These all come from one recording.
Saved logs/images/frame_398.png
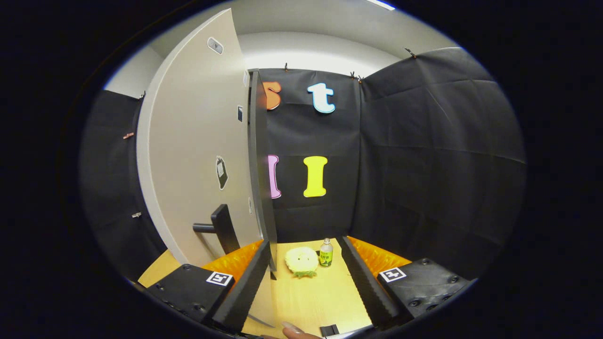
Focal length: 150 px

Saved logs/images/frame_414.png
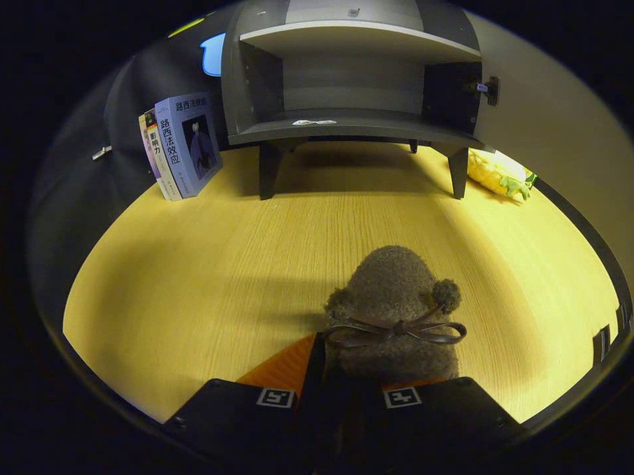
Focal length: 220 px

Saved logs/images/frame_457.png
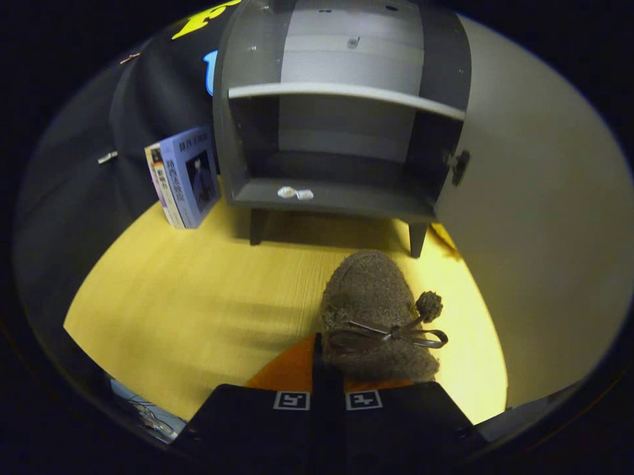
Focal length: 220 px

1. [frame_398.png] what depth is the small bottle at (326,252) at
roughly 57.2 centimetres
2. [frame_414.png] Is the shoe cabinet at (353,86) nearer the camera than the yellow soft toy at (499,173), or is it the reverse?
the yellow soft toy
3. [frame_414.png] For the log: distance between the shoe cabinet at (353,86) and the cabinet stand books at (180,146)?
roughly 39.8 centimetres
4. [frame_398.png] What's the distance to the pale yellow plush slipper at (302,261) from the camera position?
roughly 58.0 centimetres
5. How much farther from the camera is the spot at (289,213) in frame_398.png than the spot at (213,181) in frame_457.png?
55.9 centimetres
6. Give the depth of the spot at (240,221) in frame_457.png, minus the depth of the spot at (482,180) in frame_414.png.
15.7 centimetres
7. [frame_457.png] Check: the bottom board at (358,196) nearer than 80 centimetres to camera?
yep
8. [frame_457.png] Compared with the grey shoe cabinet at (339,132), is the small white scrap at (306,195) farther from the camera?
nope
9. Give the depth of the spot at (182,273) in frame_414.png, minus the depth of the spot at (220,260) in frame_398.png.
13.4 centimetres
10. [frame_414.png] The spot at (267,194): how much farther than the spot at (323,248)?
roughly 9.1 centimetres
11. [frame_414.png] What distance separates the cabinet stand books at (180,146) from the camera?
roughly 30.3 centimetres
